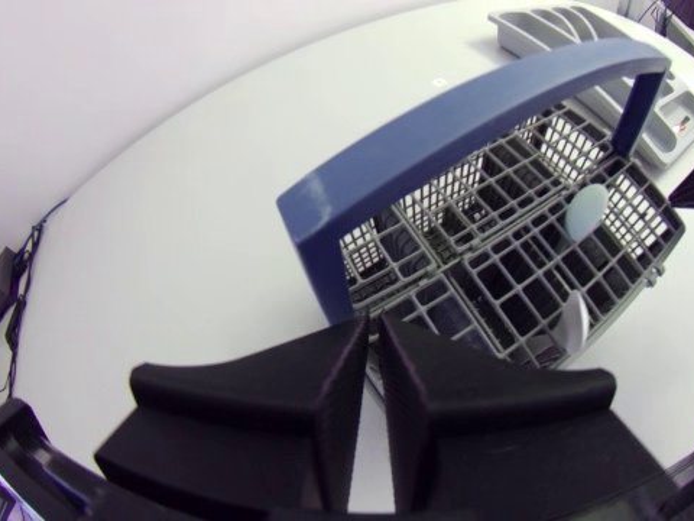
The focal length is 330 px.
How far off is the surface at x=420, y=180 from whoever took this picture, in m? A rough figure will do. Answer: Around 0.08 m.
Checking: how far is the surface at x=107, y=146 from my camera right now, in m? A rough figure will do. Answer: Roughly 0.47 m.
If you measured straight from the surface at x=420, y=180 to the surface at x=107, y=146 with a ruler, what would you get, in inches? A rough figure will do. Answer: I'd say 25 in.
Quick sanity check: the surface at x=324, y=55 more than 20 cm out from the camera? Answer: Yes.
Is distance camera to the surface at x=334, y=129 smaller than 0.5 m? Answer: Yes.
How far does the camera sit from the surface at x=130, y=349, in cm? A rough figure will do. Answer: I'd estimate 31 cm.
